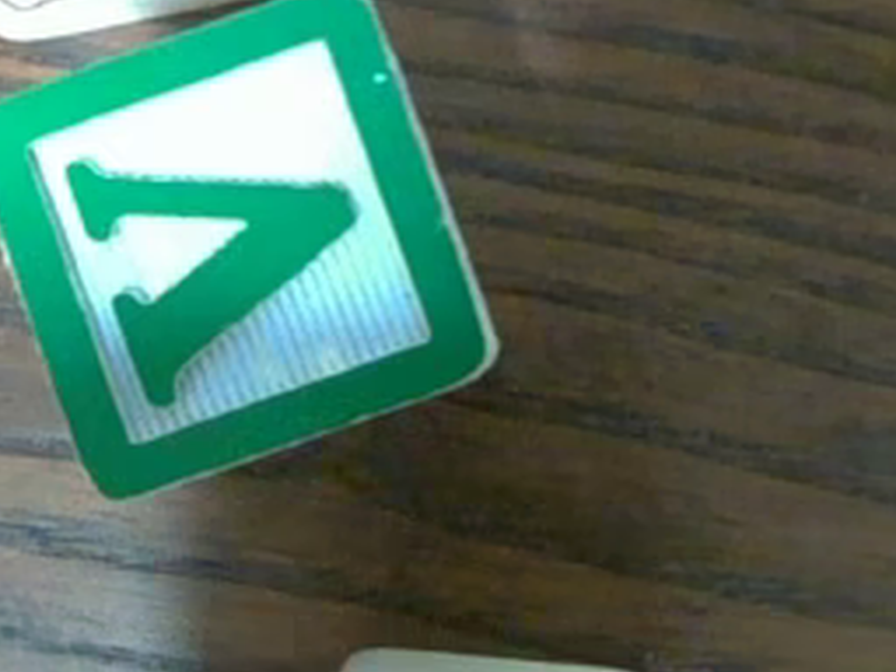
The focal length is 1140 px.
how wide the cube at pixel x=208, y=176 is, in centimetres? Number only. 3.0
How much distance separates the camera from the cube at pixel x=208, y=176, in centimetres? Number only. 8.0
